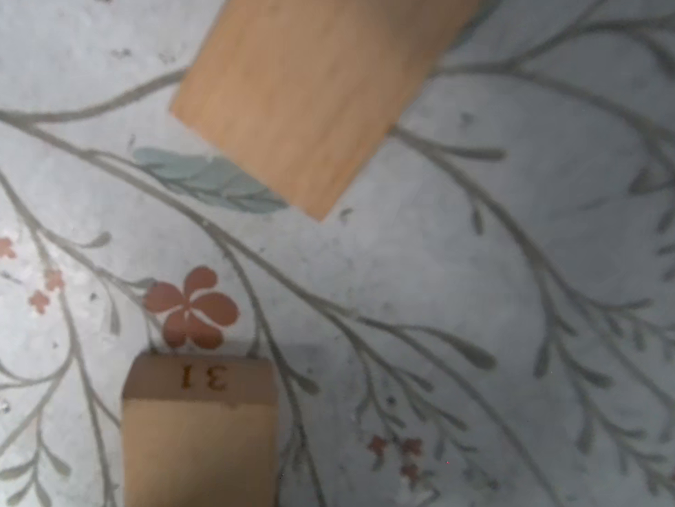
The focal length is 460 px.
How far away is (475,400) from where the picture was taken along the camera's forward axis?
3.65 inches

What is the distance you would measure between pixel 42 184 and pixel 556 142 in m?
0.08

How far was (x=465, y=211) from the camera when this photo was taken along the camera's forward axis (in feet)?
0.27

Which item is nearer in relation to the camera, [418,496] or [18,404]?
[18,404]

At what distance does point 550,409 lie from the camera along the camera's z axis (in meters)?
0.10

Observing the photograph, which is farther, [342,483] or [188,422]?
[342,483]

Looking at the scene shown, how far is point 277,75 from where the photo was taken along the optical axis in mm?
57

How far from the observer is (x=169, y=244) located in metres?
0.07

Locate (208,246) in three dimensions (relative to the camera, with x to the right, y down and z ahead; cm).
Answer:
(-2.2, -0.1, 7.5)

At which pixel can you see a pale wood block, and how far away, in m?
(199,446), 0.070 m

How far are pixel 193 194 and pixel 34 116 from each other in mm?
28

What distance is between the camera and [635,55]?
0.08 meters

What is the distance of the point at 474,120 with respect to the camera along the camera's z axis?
7.9 cm

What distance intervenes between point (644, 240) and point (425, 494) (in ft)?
0.18

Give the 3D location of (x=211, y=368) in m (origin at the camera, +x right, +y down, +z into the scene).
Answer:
(-0.022, 0.019, 0.077)

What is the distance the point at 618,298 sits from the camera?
92 millimetres

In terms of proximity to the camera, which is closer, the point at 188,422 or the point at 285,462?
the point at 188,422

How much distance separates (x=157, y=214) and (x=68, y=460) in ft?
0.17
